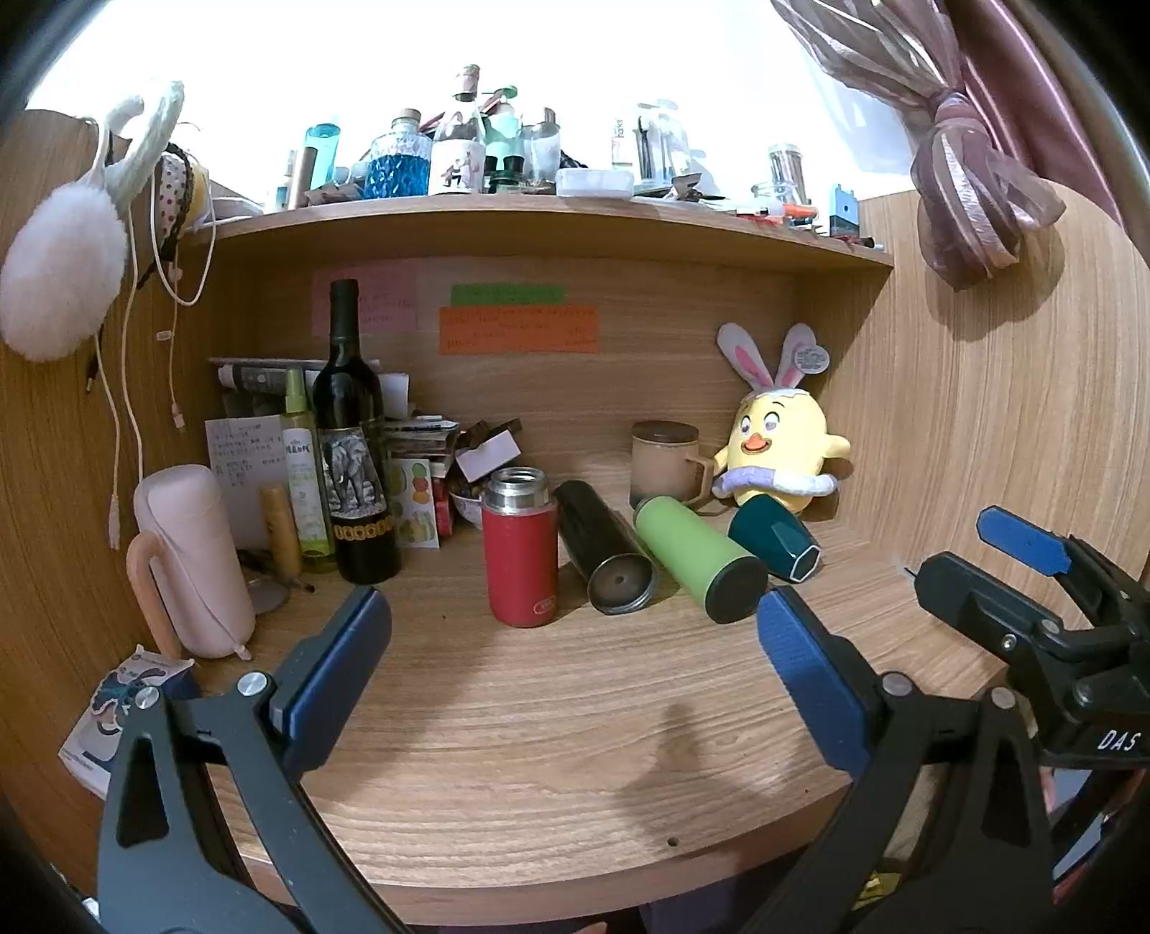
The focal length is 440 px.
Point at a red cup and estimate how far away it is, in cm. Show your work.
Position in the image: (521, 516)
Edge pixels: (484, 548), (557, 546)
Size in the image = √((557 - 484)² + (548 - 546)²) = 73 px
Real size ≈ 5.7 cm
Depth = focal length × real size / size in the image = 440 × 5.7 / 73 = 34.4 cm
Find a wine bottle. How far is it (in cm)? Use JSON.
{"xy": [345, 394], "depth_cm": 35.4}
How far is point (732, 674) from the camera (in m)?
0.293
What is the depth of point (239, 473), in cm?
36.6
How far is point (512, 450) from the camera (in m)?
0.519
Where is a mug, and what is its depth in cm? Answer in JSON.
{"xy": [665, 449], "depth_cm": 53.9}
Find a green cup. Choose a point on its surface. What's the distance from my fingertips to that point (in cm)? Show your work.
Where the fingertips would meet: at (574, 581), depth ≈ 13.1 cm
Green cup: at (724, 578), depth ≈ 33.6 cm
Ahead = object depth - fingertip depth = 33.6 - 13.1 = 20.5 cm
Right of the fingertips ≈ 12.2 cm
Down from the fingertips ≈ 5.6 cm
Distance = √(ahead² + right² + down²) = √(20.5² + 12.2² + 5.6²) = 24.5 cm
